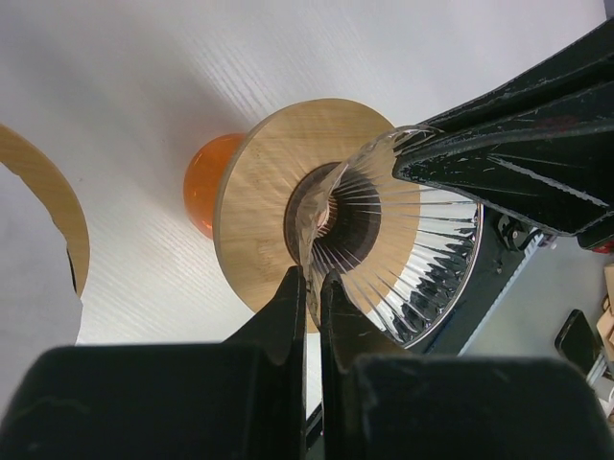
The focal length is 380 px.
Input: Please tell me whether the point at 238,313 or the point at 70,213 is farther from the camera.
Output: The more distant is the point at 238,313.
Input: Who's farther from the camera here, the point at 413,91 or the point at 269,218?
Output: The point at 413,91 is farther.
Input: is the point at 352,37 more distant from the lens than the point at 540,215
(yes/no)
Output: Yes.
Input: Would the point at 455,18 be more than 57 centimeters from the camera in this shot? (yes/no)
Output: No.
Input: dist the point at 455,18 to the point at 269,218?
Output: Best guess: 34.2 centimeters.
